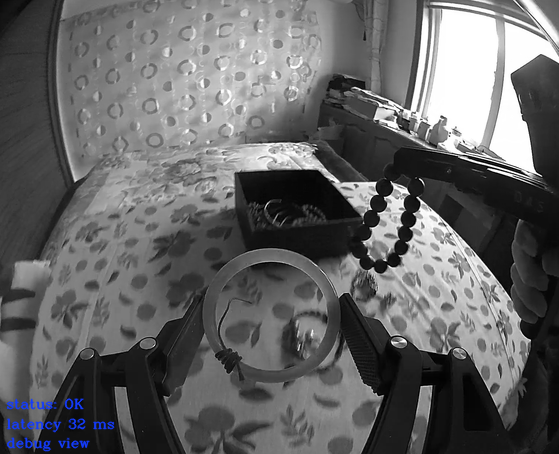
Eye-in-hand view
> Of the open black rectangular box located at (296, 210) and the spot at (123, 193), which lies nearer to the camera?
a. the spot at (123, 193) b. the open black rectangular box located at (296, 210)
b. the open black rectangular box located at (296, 210)
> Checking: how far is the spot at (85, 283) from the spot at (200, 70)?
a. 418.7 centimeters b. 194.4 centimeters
b. 194.4 centimeters
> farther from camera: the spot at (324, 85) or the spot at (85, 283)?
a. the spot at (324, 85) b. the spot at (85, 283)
a. the spot at (324, 85)
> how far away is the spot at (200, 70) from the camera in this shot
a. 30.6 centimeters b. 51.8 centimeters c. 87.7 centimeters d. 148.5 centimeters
d. 148.5 centimeters
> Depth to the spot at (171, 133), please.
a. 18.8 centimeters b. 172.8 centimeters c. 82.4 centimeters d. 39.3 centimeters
b. 172.8 centimeters
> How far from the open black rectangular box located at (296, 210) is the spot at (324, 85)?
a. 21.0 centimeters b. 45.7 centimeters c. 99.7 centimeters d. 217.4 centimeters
d. 217.4 centimeters
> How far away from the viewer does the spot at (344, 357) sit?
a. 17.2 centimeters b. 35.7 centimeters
a. 17.2 centimeters
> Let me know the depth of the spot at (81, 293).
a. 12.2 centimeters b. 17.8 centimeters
b. 17.8 centimeters
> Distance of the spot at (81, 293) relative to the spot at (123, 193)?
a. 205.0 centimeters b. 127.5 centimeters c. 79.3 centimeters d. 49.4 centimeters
c. 79.3 centimeters
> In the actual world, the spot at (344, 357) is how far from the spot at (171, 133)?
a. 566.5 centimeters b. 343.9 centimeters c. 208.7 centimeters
c. 208.7 centimeters
